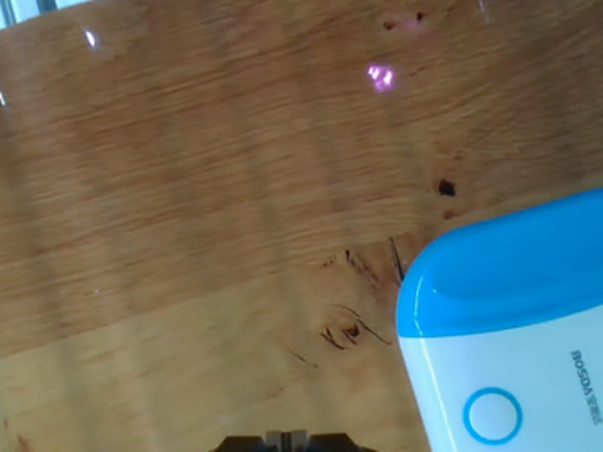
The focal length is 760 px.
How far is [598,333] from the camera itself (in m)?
0.36

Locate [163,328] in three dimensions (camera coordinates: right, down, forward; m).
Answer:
(-0.071, 0.053, 0.392)

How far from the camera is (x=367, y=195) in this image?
1.303 ft

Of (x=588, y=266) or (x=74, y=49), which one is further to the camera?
(x=74, y=49)

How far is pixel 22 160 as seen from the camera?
1.297 feet

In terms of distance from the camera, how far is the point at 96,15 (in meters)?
0.40

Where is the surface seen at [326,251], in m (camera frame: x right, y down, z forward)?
(0.013, 0.013, 0.396)

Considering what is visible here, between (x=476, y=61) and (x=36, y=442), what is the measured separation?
301 millimetres

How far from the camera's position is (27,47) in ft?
1.31

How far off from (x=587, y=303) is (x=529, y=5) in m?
0.16

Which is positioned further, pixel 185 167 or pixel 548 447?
pixel 185 167

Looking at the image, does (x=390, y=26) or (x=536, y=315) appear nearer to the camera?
(x=536, y=315)

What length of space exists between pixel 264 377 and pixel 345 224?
0.294ft

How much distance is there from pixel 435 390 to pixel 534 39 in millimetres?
191

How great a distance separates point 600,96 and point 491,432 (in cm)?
18.4

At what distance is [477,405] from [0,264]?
24.9cm

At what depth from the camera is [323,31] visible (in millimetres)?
402

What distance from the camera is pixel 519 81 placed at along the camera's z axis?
40.1cm

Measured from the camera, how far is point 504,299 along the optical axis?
1.189 ft

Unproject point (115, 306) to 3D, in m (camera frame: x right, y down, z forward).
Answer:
(-0.096, 0.042, 0.392)

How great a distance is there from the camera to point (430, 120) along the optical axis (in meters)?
0.40
